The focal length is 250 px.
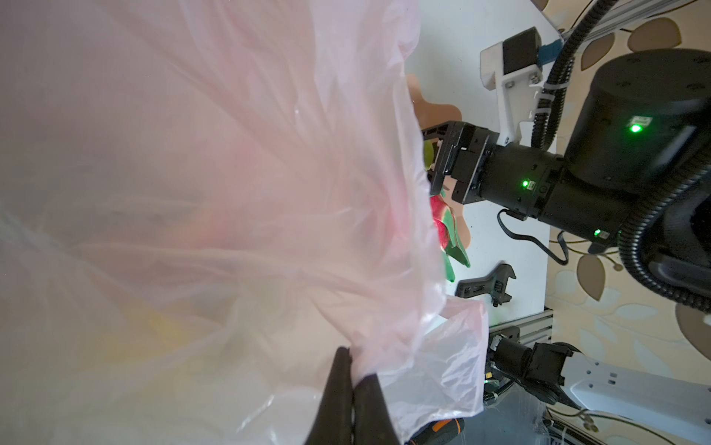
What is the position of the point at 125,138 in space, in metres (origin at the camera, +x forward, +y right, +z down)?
(0.211, -0.195, -0.066)

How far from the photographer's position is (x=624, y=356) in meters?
0.603

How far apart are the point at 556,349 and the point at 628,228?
1.169ft

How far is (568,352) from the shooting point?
0.399m

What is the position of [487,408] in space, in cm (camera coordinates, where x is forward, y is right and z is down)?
(53.4, 28.6, 37.5)

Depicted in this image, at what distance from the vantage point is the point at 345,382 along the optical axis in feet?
0.244

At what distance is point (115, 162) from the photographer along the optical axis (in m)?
0.208

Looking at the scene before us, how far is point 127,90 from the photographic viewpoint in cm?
21.0

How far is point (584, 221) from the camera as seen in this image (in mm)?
184

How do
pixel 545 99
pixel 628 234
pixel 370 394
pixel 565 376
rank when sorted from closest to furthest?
pixel 370 394
pixel 628 234
pixel 545 99
pixel 565 376

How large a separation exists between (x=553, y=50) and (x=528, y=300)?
1.966 feet

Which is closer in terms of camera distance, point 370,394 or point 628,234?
point 370,394

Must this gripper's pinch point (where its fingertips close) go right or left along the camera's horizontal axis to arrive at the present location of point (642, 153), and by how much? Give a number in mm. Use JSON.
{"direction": "right", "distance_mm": 168}

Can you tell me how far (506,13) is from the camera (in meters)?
0.526

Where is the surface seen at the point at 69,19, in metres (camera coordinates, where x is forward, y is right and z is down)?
(0.194, -0.224, -0.148)

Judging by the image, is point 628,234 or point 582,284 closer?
point 628,234

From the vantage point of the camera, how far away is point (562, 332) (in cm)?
70.1

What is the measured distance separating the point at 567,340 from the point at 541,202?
28.94 inches

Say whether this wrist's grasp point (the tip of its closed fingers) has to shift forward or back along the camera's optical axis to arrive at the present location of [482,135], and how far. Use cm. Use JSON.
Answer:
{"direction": "forward", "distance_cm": 12.5}

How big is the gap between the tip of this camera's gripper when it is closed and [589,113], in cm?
19.1

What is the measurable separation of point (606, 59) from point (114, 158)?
104.8cm

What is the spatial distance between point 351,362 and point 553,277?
87.1 centimetres

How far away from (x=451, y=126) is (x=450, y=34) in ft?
1.056

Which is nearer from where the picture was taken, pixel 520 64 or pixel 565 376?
pixel 520 64

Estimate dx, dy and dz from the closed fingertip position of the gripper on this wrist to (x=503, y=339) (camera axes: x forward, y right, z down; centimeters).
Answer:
(40.9, 30.3, 17.2)

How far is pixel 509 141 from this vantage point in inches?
8.86

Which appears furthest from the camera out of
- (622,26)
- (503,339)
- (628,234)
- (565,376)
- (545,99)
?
(622,26)
